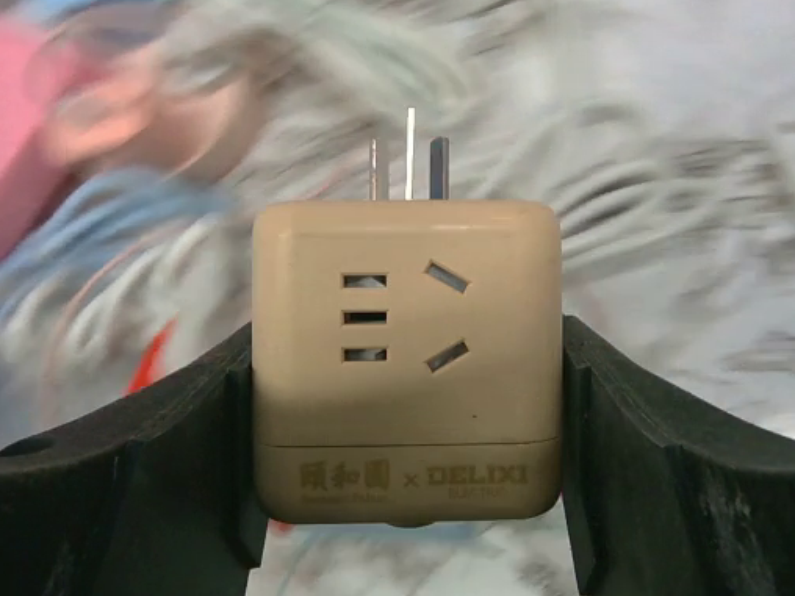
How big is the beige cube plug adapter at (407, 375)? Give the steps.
Real size ≈ 5.5 cm
Endpoints: (407, 201), (407, 523)
Apparent size = 523 - 201 = 322 px
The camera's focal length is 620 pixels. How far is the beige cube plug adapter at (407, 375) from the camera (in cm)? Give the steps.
Distance from the camera = focal length × real size / apparent size = 620 × 5.5 / 322 = 10.6 cm
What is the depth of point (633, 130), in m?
0.288
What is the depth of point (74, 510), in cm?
6.1
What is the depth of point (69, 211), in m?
0.292
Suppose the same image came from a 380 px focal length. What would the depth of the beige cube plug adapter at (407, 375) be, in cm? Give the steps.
Distance from the camera = focal length × real size / apparent size = 380 × 5.5 / 322 = 6.5 cm
